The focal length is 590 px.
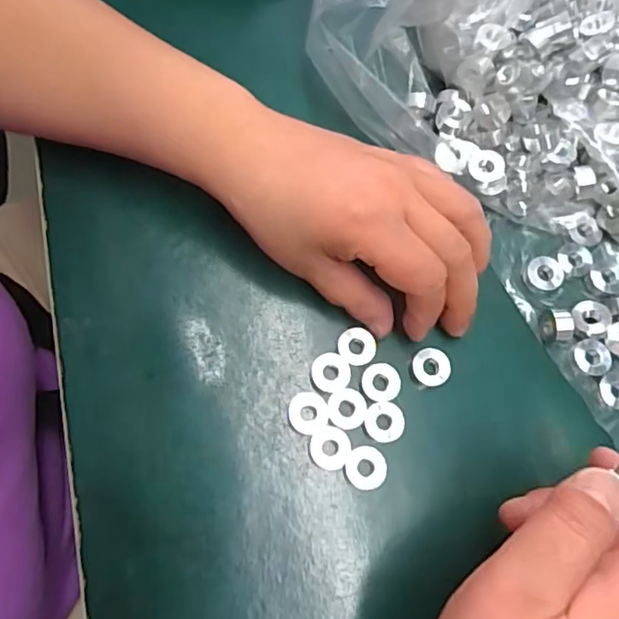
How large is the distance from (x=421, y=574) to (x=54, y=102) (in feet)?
0.896

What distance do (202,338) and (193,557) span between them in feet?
0.314

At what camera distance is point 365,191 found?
0.798 feet

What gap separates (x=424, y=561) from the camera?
0.271m

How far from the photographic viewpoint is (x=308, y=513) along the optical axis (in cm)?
27.4

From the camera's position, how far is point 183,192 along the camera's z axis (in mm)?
305

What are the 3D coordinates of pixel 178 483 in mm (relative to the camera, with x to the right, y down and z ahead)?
(-59, 78, 271)

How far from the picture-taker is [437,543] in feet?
0.900

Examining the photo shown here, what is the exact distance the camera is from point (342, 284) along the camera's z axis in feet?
0.898

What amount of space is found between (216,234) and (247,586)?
16.3 cm

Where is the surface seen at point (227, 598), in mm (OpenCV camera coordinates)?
(-35, 122, 262)

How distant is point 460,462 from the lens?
0.284 m

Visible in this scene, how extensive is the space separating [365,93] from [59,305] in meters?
0.191

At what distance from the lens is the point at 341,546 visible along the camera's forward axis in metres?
0.271

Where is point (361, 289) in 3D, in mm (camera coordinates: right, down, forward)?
(24, -10, 275)

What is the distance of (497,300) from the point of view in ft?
0.996

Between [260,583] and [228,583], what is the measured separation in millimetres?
14

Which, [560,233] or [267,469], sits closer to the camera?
[267,469]

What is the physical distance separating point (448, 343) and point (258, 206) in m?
0.116

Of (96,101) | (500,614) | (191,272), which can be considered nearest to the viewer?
(500,614)

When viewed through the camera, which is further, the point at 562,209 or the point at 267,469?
the point at 562,209

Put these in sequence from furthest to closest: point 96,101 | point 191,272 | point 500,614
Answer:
point 191,272
point 96,101
point 500,614

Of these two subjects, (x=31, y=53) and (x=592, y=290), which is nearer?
(x=31, y=53)
